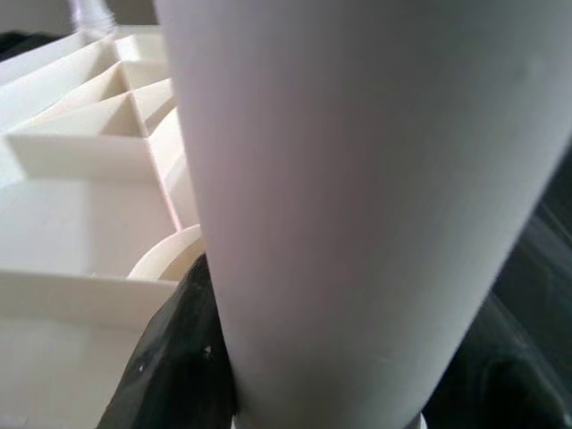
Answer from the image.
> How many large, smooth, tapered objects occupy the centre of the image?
One object
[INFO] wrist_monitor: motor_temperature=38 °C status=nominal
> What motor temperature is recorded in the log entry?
38 °C
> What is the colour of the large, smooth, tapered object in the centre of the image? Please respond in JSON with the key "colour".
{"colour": "white"}
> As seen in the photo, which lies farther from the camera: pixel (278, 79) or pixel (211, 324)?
pixel (211, 324)
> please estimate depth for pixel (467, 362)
5.6 centimetres
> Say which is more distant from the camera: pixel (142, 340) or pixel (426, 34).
pixel (142, 340)
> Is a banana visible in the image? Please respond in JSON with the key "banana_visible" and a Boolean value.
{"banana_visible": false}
